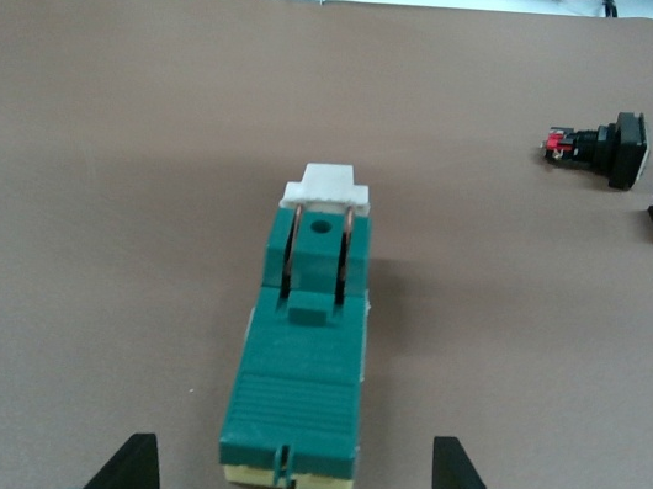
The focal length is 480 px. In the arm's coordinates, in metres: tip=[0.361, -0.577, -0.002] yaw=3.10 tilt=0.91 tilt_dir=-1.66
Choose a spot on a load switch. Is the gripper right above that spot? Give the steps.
Load switch: pixel (303, 377)
Going straight down, the gripper lands at: (295, 464)
Error right in the picture ≈ 0.002 m
Error up in the picture ≈ 0.021 m
Picture right, in the arm's axes = (cos(yaw), sin(yaw)) = (cos(3.10), sin(3.10)) = (-0.999, 0.042)
Picture up, in the arm's axes = (-sin(yaw), cos(yaw)) = (-0.042, -0.999)
Move = error right · picture right + error up · picture up = 0.002 · (-0.999, 0.042) + 0.021 · (-0.042, -0.999) = (-0.003, -0.021) m
Target = tip + move = (0.361, -0.577) + (-0.003, -0.021) = (0.358, -0.598) m
Distance to move = √((-0.003)² + (-0.021)²) = 0.021 m
Lined up (within 0.02 m)? 0.021 ≥ 0.02, so no
